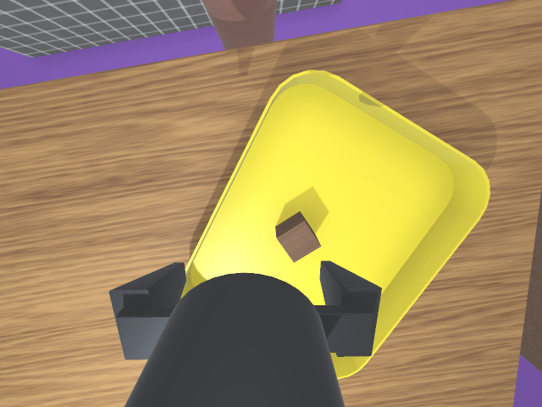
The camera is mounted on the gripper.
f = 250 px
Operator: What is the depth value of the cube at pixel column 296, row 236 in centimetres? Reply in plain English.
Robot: The range from the camera to the cube at pixel column 296, row 236 is 26.1 cm.
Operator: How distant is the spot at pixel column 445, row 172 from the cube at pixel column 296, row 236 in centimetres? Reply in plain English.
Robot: Between the cube at pixel column 296, row 236 and the spot at pixel column 445, row 172, the distance is 18.4 cm.
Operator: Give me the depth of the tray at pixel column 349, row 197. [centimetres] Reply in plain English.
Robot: Relative to the camera, the tray at pixel column 349, row 197 sits at a depth of 28.6 cm.
